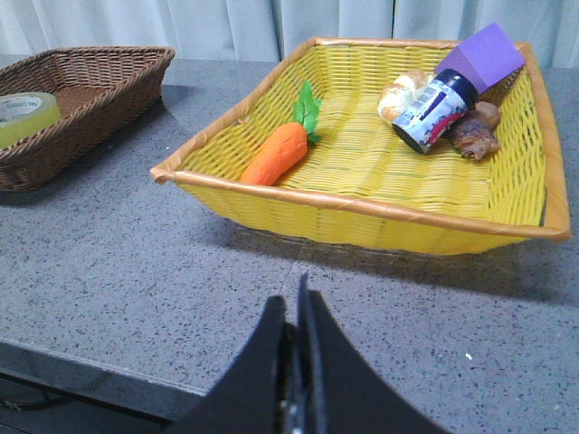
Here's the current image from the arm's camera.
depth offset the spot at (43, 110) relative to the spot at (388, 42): -8.2 cm
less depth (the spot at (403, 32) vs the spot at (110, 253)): the spot at (110, 253)
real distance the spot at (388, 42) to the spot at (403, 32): 14.6 cm
